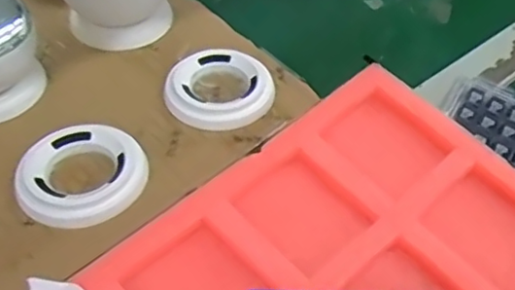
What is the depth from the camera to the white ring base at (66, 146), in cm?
35.8
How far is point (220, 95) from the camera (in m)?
0.41
